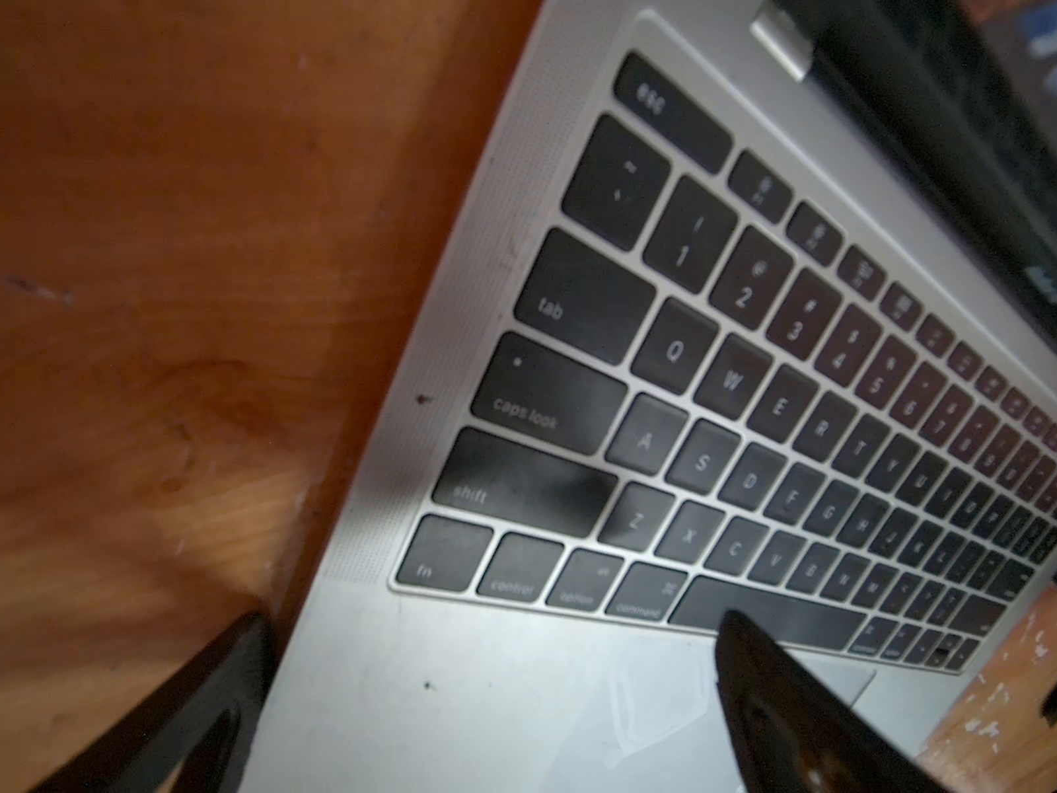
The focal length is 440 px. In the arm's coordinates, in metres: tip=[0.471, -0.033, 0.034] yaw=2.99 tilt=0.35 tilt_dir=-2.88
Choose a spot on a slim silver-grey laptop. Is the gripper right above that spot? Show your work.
Slim silver-grey laptop: pixel (728, 394)
Going straight down, the gripper lands at: (478, 609)
Gap right in the image: about 0.060 m
Gap up in the image: about 0.043 m
Image right, in the arm's axes = (cos(yaw), sin(yaw)) = (cos(2.99), sin(2.99)) = (-0.989, 0.151)
Image up, in the arm's axes = (-sin(yaw), cos(yaw)) = (-0.151, -0.989)
Move = gap right * image right + gap up * image up = 0.060 * (-0.989, 0.151) + 0.043 * (-0.151, -0.989) = (-0.066, -0.033) m
Target = tip + move = (0.471, -0.033) + (-0.066, -0.033) = (0.405, -0.066) m
Length of the move = sqrt((-0.066)^2 + (-0.033)^2) = 0.074 m
Lined up (within 0.02 m)? 0.074 >= 0.02, so no
